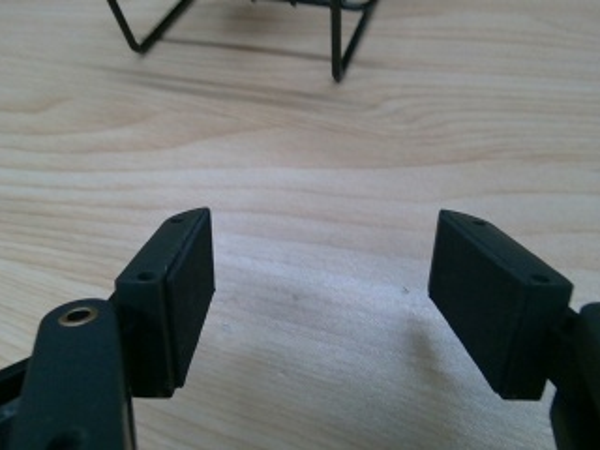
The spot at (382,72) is 0.0 cm above the table.
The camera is 11.7 cm above the table.
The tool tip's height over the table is 2.0 cm.
